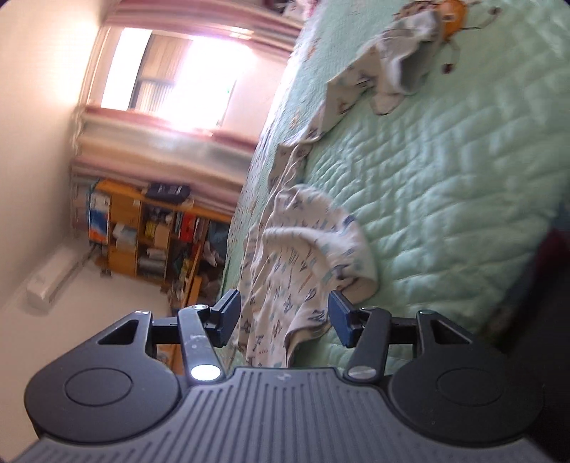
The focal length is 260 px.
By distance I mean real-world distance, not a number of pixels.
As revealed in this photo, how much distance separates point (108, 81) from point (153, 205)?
1.537 m

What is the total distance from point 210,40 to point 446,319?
2.775 metres

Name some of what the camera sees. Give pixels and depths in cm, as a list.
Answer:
- shirt (303,256): 28.8 cm

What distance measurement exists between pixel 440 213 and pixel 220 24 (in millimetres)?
2674

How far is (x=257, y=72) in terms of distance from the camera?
2209 millimetres

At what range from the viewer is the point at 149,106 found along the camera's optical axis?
9.248 ft

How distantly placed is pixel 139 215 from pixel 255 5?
7.501 ft

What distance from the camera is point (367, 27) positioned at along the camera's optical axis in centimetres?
27.3

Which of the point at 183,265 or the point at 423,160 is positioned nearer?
the point at 423,160

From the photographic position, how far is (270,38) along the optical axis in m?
1.964

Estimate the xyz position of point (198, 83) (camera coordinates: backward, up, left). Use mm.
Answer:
(-2700, 1773, 1041)

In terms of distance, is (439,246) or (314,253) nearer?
(439,246)

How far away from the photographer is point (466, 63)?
106 millimetres

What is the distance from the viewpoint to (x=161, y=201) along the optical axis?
7.542 feet

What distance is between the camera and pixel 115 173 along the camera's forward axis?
7.684ft

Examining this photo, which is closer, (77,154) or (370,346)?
(370,346)

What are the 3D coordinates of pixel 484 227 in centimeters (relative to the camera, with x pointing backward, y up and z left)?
(-9.2, 0.2, -8.6)

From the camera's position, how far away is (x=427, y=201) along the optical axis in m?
0.130
